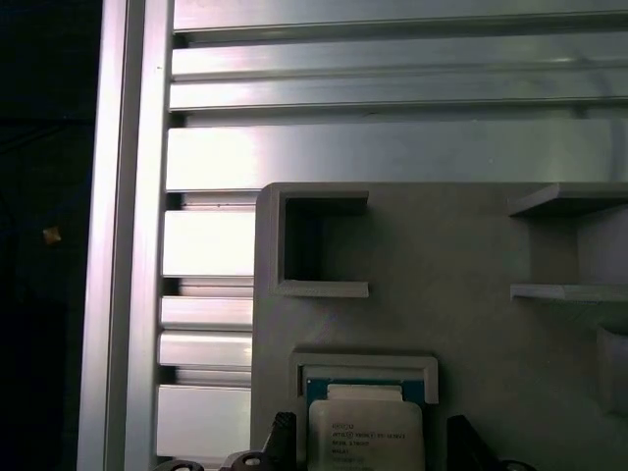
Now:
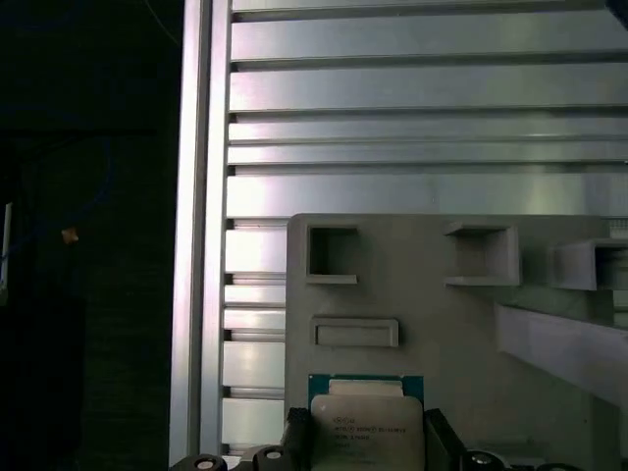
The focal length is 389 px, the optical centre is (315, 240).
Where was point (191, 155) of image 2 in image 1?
[116, 97]
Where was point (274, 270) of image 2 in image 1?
[241, 272]
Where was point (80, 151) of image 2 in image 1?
[64, 144]
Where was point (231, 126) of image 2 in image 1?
[175, 53]
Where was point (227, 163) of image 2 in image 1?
[168, 109]
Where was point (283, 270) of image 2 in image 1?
[252, 272]
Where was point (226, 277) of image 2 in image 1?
[164, 283]
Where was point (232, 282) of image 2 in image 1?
[175, 290]
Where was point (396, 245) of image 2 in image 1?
[433, 233]
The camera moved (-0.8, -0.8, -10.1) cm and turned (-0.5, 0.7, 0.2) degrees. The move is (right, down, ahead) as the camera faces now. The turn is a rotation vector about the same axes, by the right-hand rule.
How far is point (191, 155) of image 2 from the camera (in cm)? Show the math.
Match in image 1: (116, 97)
Lens distortion: small
Corrected for the turn = (116, 97) rotated by (0.5, -0.7, -0.2) degrees = (109, 93)
Parallax in x = 109 - 191 = -82 px
Pixels from centre = 109 - 315 = -206 px
Depth = (focal length × move right - pixels from centre × move ahead) / parallax = (389 × (-0.8) - (-206) × (-10.1)) / (-82) = (-311.2 - 2080.6) / (-82) = -2391.8 / (-82) = 29.2 cm
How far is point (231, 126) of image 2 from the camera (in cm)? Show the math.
Match in image 1: (175, 53)
Lens distortion: small
Corrected for the turn = (175, 53) rotated by (0.5, -0.7, -0.2) degrees = (168, 48)
Parallax in y = 48 - 126 = -78 px
Pixels from centre = 48 - 240 = -192 px
Depth = (focal length × move down - pixels from centre × move ahead) / parallax = (389 × (-0.8) - (-192) × (-10.1)) / (-78) = (-311.2 - 1939.2) / (-78) = -2250.4 / (-78) = 28.9 cm
